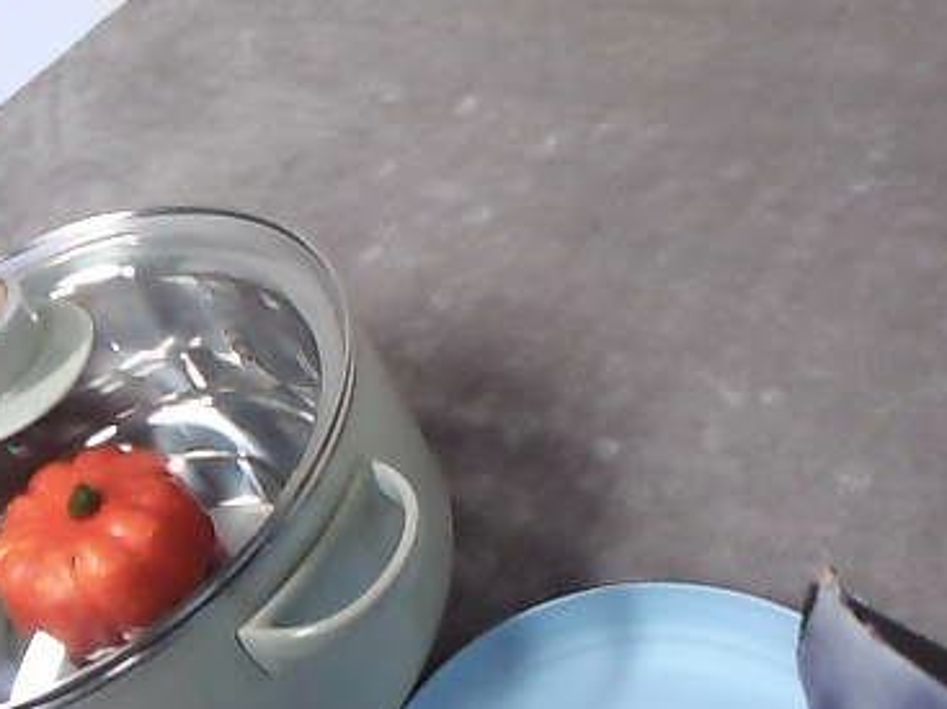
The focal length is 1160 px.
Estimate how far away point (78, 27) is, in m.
1.324
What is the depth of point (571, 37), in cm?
74.8
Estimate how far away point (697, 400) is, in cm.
50.8
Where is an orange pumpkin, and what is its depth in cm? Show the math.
Location: (99, 550)
Opposite edges: (10, 617), (182, 480)
Span in the image = √((182 - 10)² + (617 - 480)²) = 220 px
Real span ≈ 7.8 cm
Distance = focal length × real span / span in the image = 1160 × 7.8 / 220 = 41.1 cm
